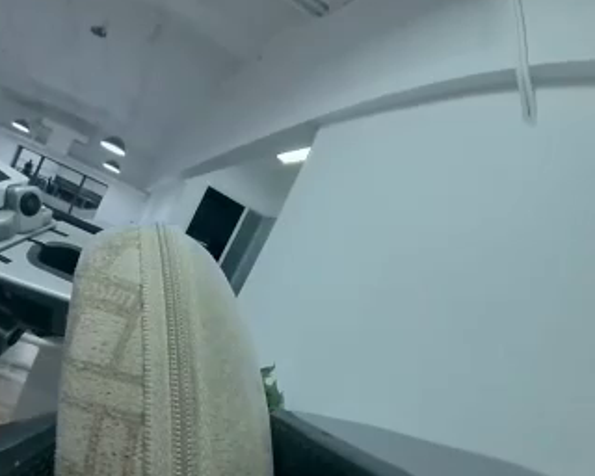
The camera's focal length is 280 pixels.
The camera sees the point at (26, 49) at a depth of 343 cm.
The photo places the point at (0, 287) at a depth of 10 cm.
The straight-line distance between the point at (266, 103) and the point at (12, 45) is 583 cm.
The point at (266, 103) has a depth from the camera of 253 cm.
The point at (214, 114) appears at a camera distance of 408 cm.
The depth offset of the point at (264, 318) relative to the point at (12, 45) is -190 cm.
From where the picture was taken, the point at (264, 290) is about 144 cm away.
